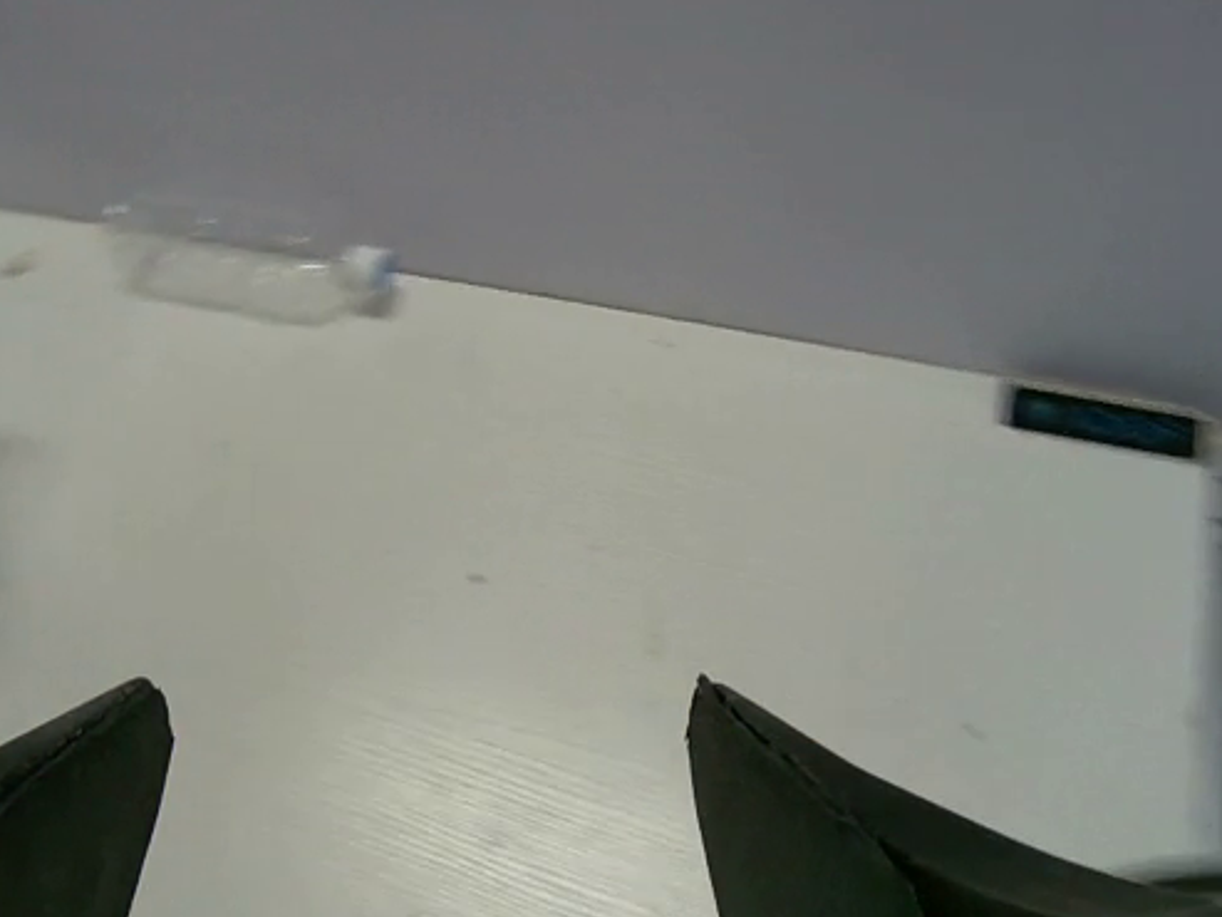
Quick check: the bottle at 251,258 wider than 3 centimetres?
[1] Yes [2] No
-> [1]
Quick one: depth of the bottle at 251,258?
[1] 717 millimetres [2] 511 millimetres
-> [1]
